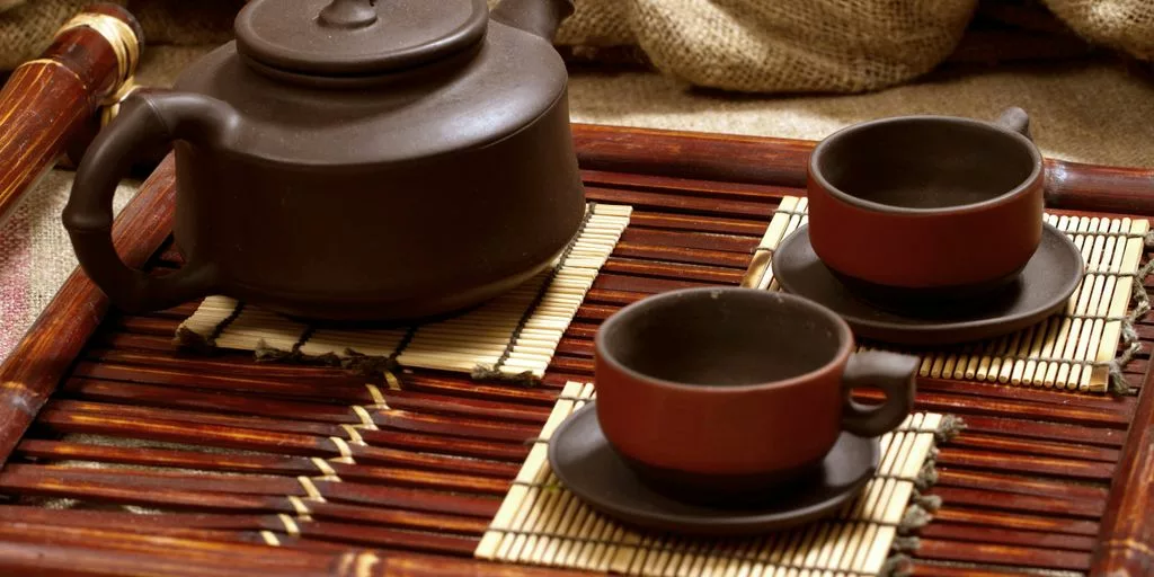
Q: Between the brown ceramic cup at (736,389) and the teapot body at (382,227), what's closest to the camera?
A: The brown ceramic cup.
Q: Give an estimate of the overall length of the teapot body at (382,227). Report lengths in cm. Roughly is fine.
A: 13 cm.
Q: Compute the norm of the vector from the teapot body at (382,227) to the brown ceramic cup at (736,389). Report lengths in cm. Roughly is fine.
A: 16 cm.
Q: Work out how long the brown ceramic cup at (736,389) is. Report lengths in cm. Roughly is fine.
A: 9 cm.
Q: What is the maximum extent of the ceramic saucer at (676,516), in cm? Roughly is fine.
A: 8 cm.
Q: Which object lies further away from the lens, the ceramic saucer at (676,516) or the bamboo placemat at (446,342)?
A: The bamboo placemat.
